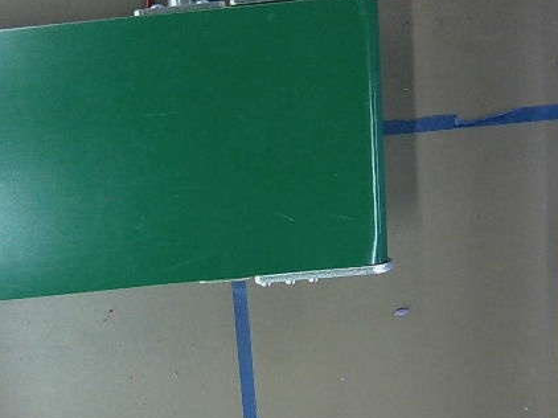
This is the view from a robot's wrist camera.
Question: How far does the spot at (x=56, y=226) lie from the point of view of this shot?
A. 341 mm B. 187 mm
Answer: A

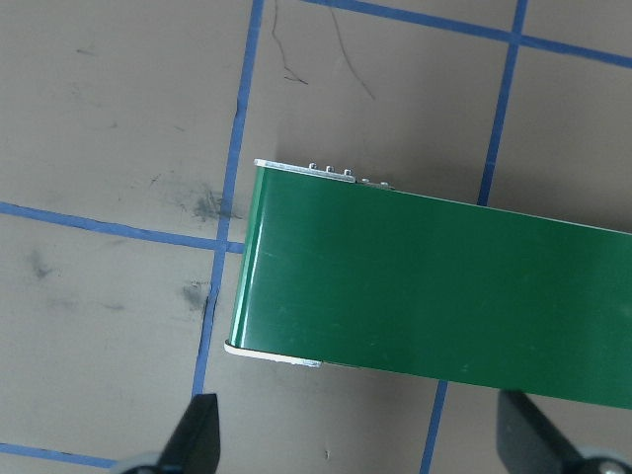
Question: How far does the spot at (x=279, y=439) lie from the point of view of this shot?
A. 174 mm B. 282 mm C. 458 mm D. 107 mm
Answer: C

